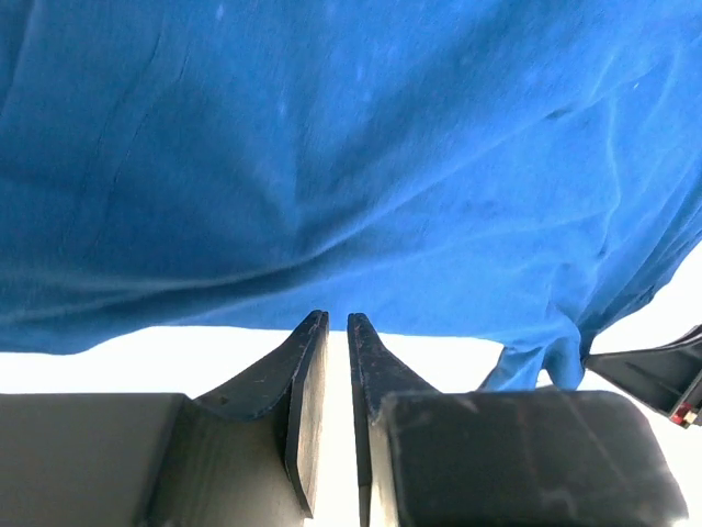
ok so the surface at <453, 138> and the surface at <414, 239>, which one is further away from the camera in this shot
Use a full sentence.
=> Of the surface at <453, 138> and the surface at <414, 239>, the one with the larger depth is the surface at <414, 239>.
Report the depth value at the shirt at <351, 165>. Give it in centimetres. Use a full sentence.
=> In camera coordinates, the shirt at <351, 165> has a depth of 15.4 centimeters.
Which is the closer of the two, the surface at <97, 55> or the surface at <357, 275>? Use a full sentence.
=> Comparing the surface at <97, 55> with the surface at <357, 275>, the nearer to the camera is the surface at <97, 55>.
Next, the distance between the surface at <357, 275> and the surface at <477, 253>. Give it in centimetres. Use a full sentence.
=> The real-world distance between the surface at <357, 275> and the surface at <477, 253> is approximately 7.6 centimeters.
what depth is the surface at <328, 264> at
Give it in centimetres. Use a full sentence.
=> The depth at the surface at <328, 264> is 17.8 centimeters.
How far from the camera would you say the surface at <477, 253> is (centimetres)? Use a full sentence.
=> The surface at <477, 253> sits 23.2 centimeters from the camera.
